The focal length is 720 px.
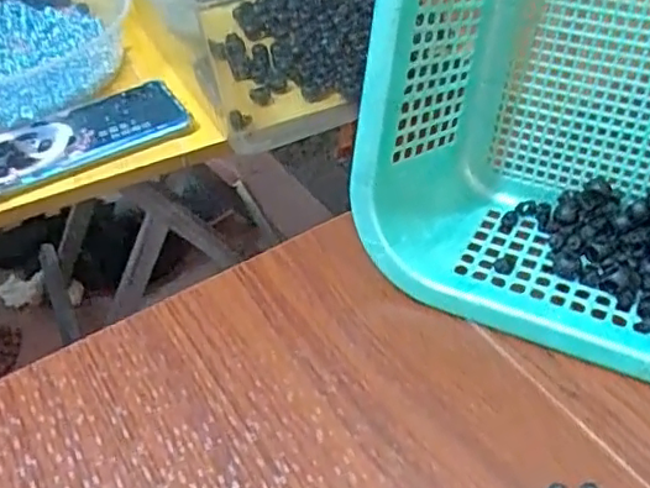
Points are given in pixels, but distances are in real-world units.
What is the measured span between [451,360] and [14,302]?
3.283ft

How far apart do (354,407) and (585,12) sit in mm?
259

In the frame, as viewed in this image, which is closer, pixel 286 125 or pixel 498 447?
pixel 498 447

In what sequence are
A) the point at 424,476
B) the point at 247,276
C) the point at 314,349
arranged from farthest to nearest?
the point at 247,276 > the point at 314,349 > the point at 424,476

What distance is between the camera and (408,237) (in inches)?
16.33

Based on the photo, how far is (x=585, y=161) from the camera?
43.6 cm

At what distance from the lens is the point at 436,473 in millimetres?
335

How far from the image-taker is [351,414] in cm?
35.7

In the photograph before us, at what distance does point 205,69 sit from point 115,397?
36.4cm

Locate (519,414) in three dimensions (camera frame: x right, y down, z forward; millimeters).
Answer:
(95, 83, 351)

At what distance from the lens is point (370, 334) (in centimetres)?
39.3

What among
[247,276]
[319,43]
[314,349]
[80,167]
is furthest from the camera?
[319,43]

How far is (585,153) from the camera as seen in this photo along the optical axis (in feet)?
1.427

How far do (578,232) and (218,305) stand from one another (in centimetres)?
21.7

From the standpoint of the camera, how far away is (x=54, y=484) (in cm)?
34.0

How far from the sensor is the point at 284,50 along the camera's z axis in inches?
26.90

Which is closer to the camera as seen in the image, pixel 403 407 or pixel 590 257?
pixel 403 407

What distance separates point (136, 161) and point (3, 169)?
10.3 centimetres

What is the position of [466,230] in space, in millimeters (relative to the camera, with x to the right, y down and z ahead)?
(87, -8, 437)

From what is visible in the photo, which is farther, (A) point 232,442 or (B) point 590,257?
(B) point 590,257

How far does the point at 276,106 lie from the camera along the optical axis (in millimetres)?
623

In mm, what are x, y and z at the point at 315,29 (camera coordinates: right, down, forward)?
(-9, -213, 705)

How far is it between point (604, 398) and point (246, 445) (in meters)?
0.178
